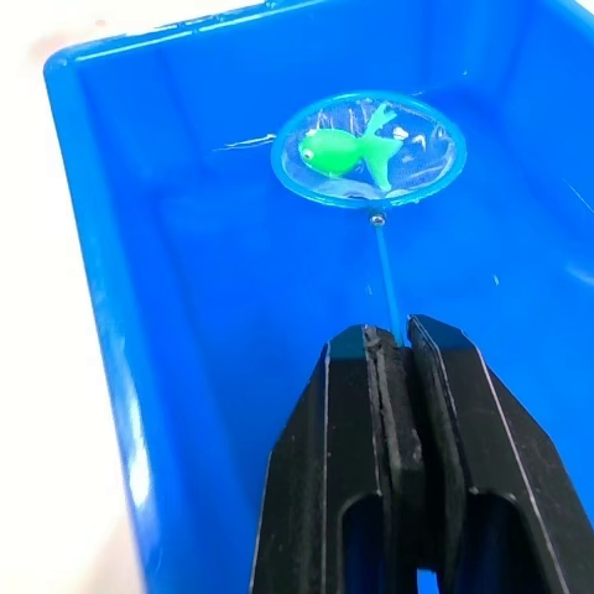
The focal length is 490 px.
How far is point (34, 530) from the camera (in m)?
0.160
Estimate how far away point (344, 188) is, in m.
0.184
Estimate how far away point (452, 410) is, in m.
0.063
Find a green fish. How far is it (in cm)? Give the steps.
Location: (331, 154)
Edge pixels: (312, 128), (397, 150)
Span in the image = sqrt((397 - 312)^2 + (150 - 128)^2) = 88 px
Actual span: about 3.5 cm
Distance from the camera = focal length * actual span / span in the image = 490 * 3.5 / 88 = 19.5 cm
